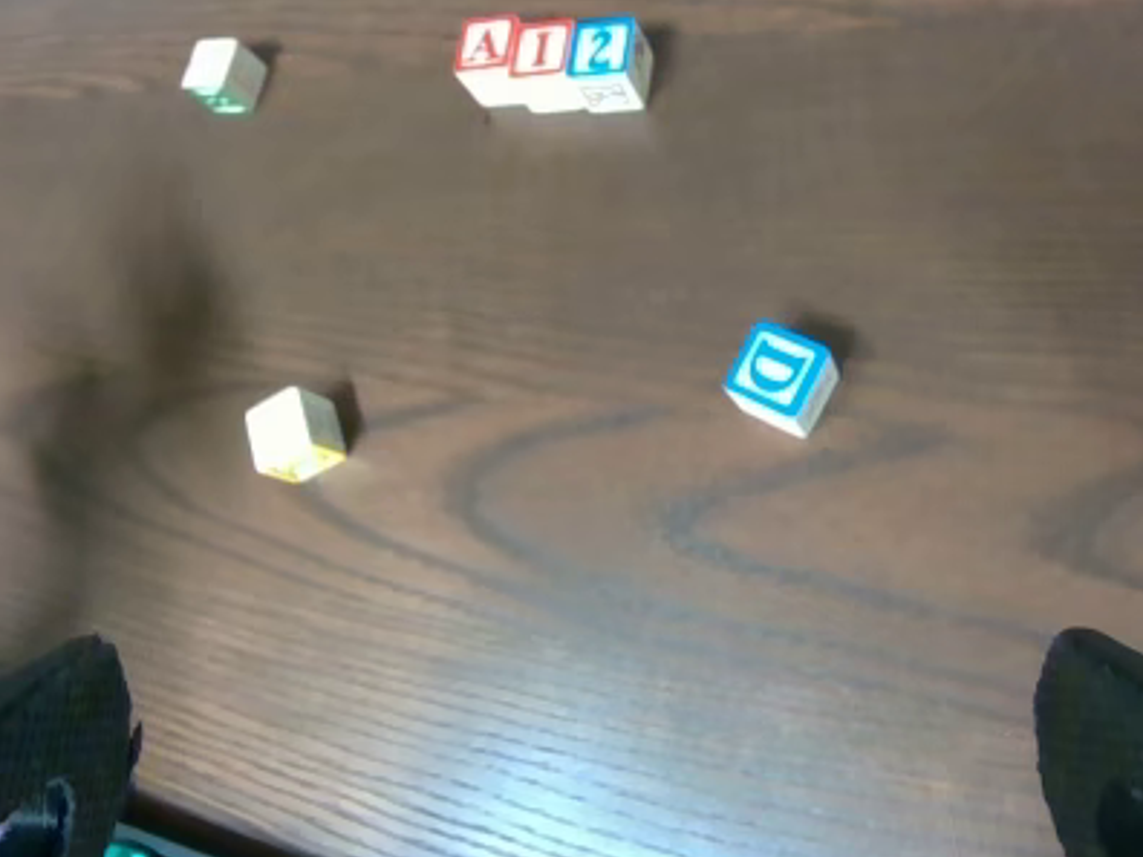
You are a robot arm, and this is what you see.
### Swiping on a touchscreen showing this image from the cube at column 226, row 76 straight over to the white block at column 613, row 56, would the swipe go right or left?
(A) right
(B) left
A

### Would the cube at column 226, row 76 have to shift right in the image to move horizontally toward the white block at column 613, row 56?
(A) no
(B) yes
B

